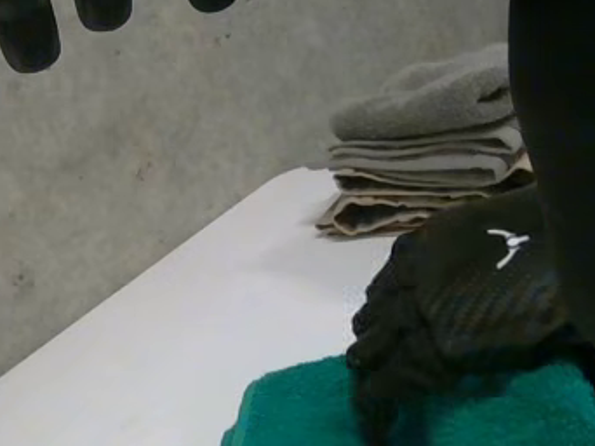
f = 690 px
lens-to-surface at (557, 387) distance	25.9 cm
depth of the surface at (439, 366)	27.7 cm
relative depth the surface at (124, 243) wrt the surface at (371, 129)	19.3 cm
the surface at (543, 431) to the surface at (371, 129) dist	40.4 cm
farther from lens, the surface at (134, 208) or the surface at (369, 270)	the surface at (134, 208)
